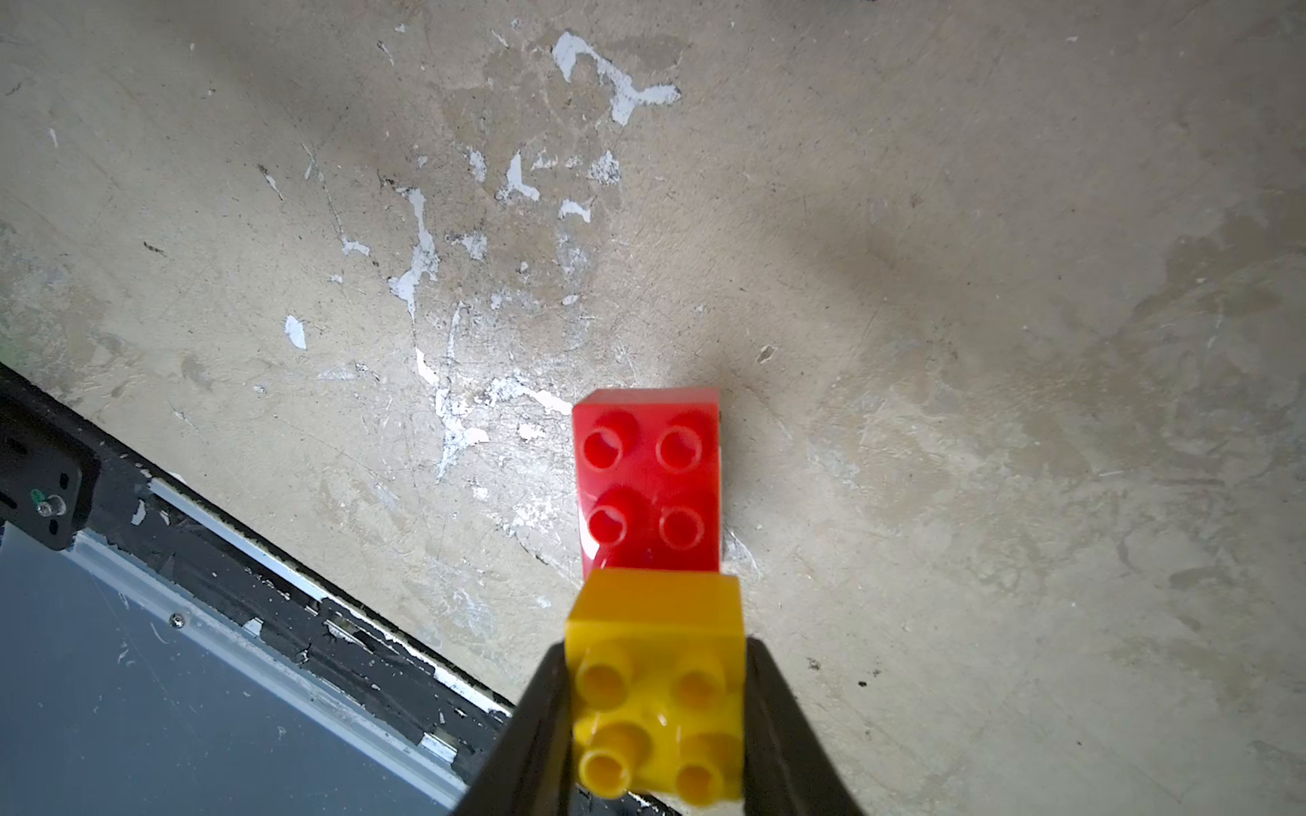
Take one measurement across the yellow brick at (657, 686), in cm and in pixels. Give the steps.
Actual size ≈ 2.9 cm
Edge pixels: (572, 684), (742, 689)
Apparent size = √((742 - 572)² + (689 - 684)²) = 170 px
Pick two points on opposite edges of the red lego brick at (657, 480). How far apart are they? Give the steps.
Actual size ≈ 3.2 cm
Edge pixels: (577, 484), (720, 477)
Apparent size = √((720 - 577)² + (484 - 477)²) = 143 px
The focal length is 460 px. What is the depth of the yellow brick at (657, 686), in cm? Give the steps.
Depth = focal length × actual size / apparent size = 460 × 2.9 / 170 = 7.8 cm
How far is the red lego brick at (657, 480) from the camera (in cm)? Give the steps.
Depth = focal length × actual size / apparent size = 460 × 3.2 / 143 = 10.3 cm
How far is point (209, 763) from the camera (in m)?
0.33
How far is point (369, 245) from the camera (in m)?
0.24
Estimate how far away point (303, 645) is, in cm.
30.0
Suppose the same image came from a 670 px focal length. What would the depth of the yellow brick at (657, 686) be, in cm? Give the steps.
Depth = focal length × actual size / apparent size = 670 × 2.9 / 170 = 11.4 cm
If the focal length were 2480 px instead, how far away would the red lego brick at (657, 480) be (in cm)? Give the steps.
Depth = focal length × actual size / apparent size = 2480 × 3.2 / 143 = 55.5 cm
